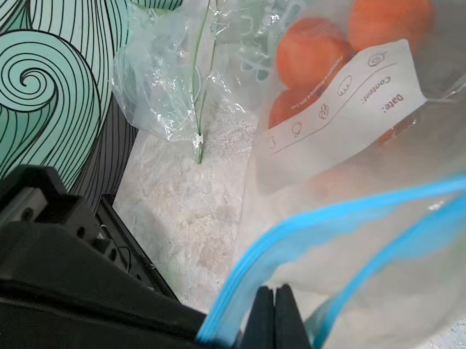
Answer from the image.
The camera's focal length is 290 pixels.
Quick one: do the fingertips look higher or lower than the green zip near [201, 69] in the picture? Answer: lower
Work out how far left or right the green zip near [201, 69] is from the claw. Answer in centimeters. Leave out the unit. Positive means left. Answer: +11.4
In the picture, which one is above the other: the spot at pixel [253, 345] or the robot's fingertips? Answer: the robot's fingertips
